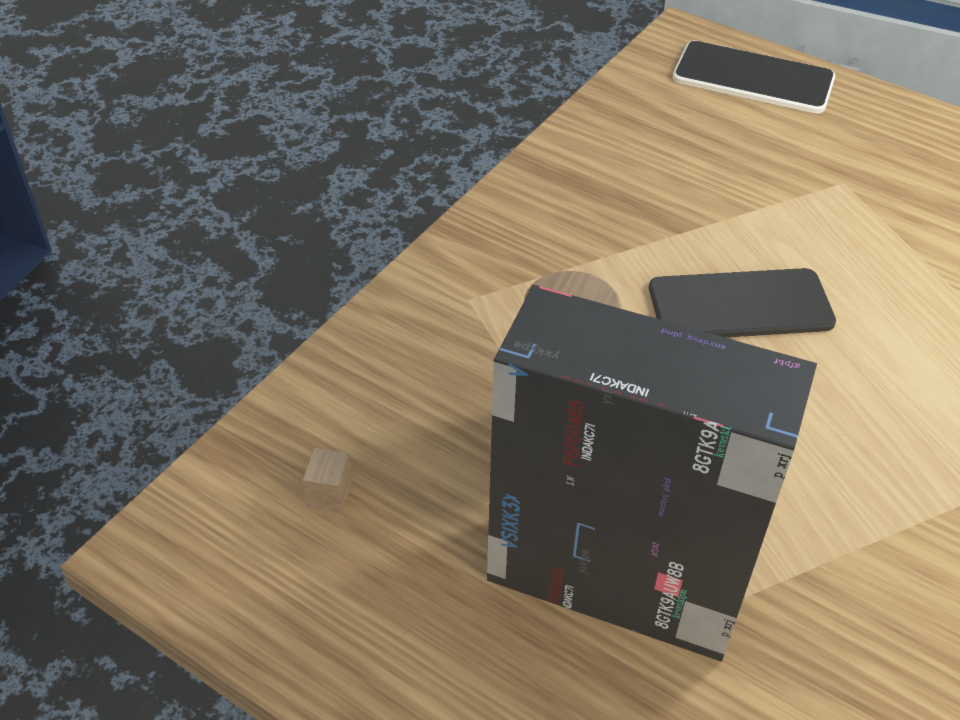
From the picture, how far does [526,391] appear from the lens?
24.14 inches

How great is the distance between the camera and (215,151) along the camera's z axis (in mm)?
2101

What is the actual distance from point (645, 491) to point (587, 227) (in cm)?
41.4

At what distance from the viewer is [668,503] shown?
635mm

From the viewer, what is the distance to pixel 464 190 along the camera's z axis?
80.10 inches

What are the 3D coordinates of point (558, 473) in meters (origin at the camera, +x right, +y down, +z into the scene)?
(0.044, 0.064, 0.653)

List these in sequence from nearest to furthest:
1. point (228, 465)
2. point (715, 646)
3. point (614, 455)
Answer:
point (614, 455), point (715, 646), point (228, 465)

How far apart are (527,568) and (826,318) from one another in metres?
0.35

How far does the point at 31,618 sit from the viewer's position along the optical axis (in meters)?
1.46

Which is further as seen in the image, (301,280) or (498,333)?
(301,280)

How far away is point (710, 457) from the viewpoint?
595 mm

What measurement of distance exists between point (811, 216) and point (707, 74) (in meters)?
0.21

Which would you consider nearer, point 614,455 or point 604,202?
point 614,455

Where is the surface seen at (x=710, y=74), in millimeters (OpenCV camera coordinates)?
(228, -283, 1149)

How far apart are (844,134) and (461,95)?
1226 mm

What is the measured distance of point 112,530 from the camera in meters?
0.79

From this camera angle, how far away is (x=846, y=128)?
1106 mm
